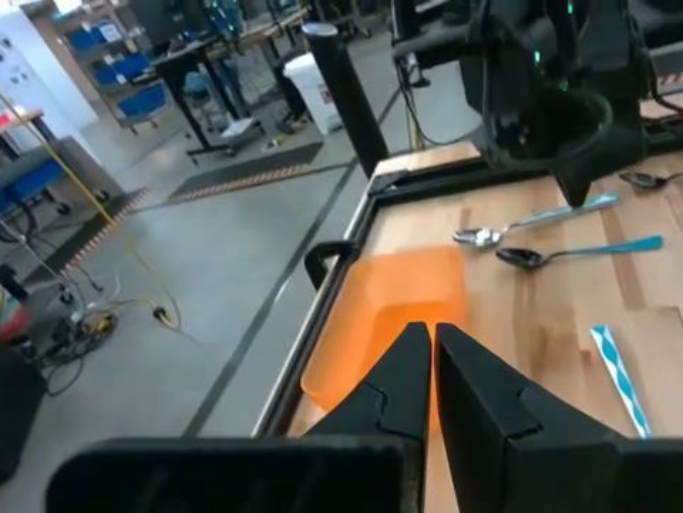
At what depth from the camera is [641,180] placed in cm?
52.4

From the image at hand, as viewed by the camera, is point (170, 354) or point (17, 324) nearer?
point (170, 354)

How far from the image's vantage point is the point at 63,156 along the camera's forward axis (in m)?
4.68

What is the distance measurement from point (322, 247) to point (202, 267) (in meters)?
2.43

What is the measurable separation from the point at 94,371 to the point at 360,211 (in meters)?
2.21

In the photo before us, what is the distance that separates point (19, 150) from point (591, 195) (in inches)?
193.06

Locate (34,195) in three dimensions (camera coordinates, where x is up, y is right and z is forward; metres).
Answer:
(0.508, -2.570, 4.156)

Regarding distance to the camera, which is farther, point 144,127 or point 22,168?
point 144,127

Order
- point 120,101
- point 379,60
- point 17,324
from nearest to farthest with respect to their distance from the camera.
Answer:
point 17,324
point 379,60
point 120,101

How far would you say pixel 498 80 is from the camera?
338mm

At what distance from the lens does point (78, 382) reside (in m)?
2.40

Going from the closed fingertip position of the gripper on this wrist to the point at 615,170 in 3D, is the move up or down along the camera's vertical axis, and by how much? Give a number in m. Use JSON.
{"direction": "up", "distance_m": 0.091}

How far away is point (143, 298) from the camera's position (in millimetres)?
2885

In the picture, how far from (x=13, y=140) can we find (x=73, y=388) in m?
2.90

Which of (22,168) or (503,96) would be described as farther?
(22,168)

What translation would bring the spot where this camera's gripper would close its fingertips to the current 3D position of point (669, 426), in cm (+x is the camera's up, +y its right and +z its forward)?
(-10.3, 21.4, 19.8)

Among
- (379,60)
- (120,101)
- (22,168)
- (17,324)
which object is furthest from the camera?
(120,101)

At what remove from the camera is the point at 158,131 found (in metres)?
6.09

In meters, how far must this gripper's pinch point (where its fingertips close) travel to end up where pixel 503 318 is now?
0.38

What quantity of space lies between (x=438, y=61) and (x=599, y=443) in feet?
3.50

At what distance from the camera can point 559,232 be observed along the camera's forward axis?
20.54 inches

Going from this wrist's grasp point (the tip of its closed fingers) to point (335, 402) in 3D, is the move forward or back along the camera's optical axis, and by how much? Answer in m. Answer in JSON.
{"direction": "forward", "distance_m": 0.278}

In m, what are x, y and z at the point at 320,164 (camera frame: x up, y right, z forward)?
(0.700, -0.147, 3.573)

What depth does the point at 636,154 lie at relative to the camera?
346 mm

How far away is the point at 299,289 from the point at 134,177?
11.932 ft

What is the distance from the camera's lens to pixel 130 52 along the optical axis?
237.12 inches

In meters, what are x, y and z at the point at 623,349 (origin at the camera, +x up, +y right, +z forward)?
(-0.080, 0.241, 0.368)
